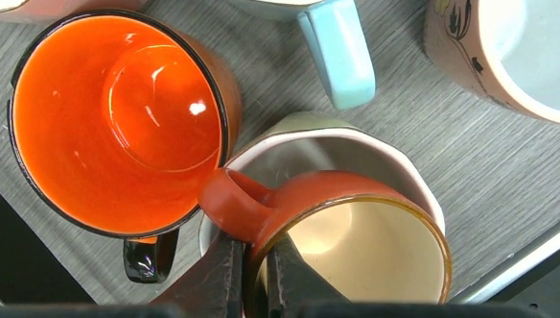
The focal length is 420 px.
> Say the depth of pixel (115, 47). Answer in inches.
7.8 in, roughly.
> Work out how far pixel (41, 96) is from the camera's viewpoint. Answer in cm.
Pixel (41, 96) sits about 16.8 cm away.
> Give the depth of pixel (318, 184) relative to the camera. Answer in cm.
12.7 cm from the camera.
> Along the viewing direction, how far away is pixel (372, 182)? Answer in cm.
Roughly 12.9 cm from the viewpoint.
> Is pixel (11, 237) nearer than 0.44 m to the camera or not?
yep
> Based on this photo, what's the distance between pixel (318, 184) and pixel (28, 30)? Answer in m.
About 0.204 m.
